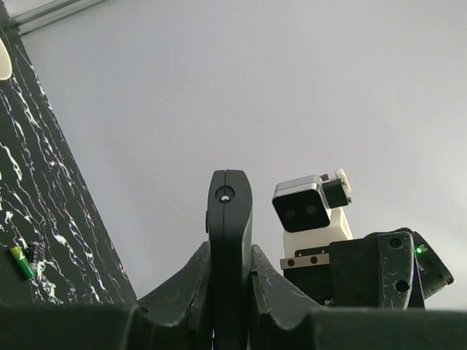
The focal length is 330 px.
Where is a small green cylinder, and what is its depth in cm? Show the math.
Location: (15, 251)
Edges: (14, 247), (32, 277)
Size in pixels = √((32 - 14)² + (277 - 247)²) = 35 px
True size ≈ 4.2 cm
Distance from the camera = focal length × true size / size in pixels = 330 × 4.2 / 35 = 39.6 cm
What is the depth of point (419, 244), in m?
0.299
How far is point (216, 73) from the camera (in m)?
0.737
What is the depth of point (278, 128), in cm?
75.1
